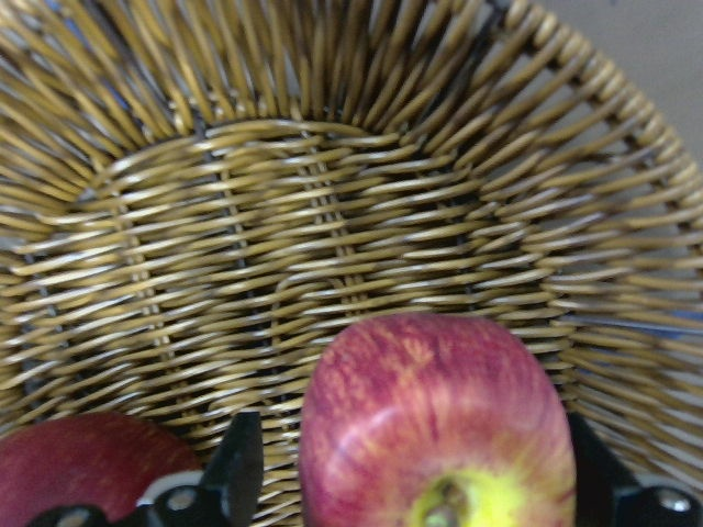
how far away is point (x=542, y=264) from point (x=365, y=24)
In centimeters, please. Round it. 10
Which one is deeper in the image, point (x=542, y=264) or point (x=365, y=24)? point (x=542, y=264)
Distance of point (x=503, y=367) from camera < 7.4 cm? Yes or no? no
